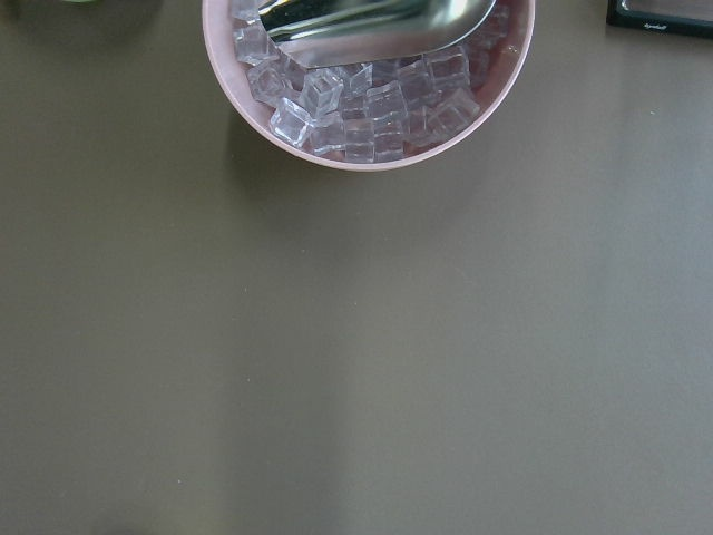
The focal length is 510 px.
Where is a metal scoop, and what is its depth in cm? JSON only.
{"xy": [320, 32], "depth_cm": 31.9}
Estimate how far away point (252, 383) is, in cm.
39.3
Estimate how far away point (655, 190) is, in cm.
38.3
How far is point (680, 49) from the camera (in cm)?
38.7
